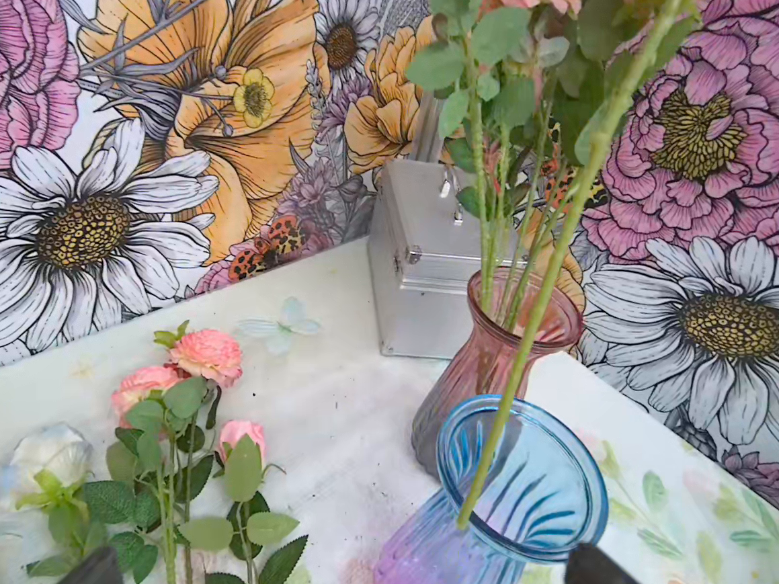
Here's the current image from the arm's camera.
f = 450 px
Imagine someone sliding the pink vase at <501, 346> over to the loose pink blooms at <208, 357>. Right or left, in the image? left
Say left or right: where is the gripper relative to the blue vase at <487, 534> in the picture? left
So to get the blue vase at <487, 534> to the loose pink blooms at <208, 357>, are we moving it closer to the camera or farther from the camera? farther
The pink vase at <501, 346> is where the blue vase at <487, 534> needs to go. Does it have to move closer to the camera or farther from the camera? farther
In the picture, does the path from the blue vase at <487, 534> to the pink vase at <501, 346> go down or up? up
